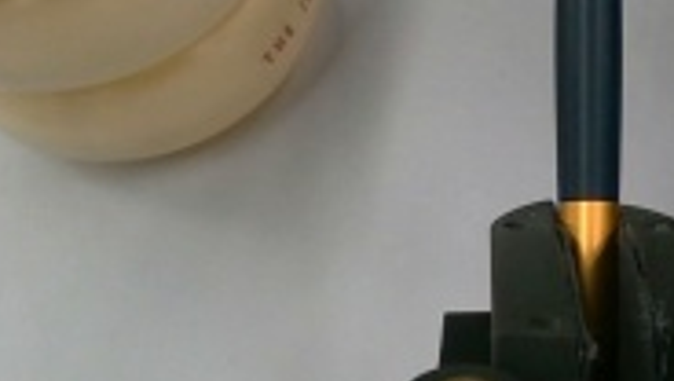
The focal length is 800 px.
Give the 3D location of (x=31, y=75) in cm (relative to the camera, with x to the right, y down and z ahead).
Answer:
(-6.3, -2.4, 18.7)

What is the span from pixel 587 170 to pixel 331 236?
4.36 inches

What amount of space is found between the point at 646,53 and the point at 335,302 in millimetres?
105

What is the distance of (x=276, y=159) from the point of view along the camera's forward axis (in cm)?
21.9

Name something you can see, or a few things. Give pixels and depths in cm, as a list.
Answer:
- pen (584, 1): 10.1 cm

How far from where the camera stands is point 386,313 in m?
0.193

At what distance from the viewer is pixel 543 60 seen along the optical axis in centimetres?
21.2

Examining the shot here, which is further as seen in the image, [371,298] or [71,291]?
[71,291]

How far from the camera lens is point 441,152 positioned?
0.208m

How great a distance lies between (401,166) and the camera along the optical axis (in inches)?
8.22

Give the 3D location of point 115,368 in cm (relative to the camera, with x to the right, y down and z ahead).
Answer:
(-5.3, 4.4, 20.6)

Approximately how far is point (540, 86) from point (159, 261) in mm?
109

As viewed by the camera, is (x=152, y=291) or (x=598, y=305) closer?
(x=598, y=305)

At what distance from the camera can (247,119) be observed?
22.7cm

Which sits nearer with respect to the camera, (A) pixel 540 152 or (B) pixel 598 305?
(B) pixel 598 305

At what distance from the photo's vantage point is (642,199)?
18.8 cm

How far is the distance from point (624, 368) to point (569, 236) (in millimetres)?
20

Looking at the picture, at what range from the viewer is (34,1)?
171mm
